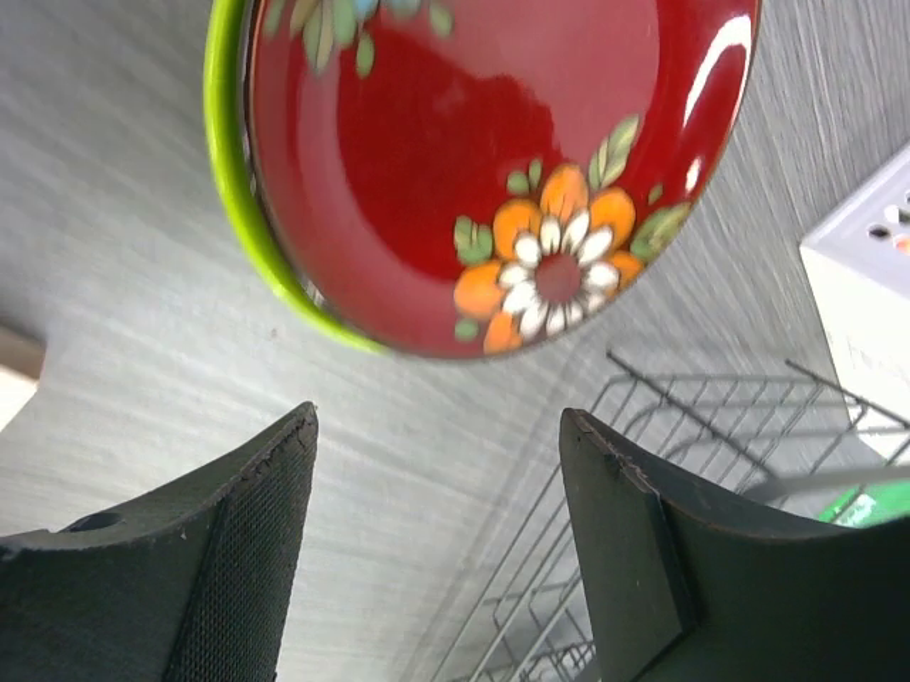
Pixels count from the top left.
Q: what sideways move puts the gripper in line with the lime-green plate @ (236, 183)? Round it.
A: 5 cm left
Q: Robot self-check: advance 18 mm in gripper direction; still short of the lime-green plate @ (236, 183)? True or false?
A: true
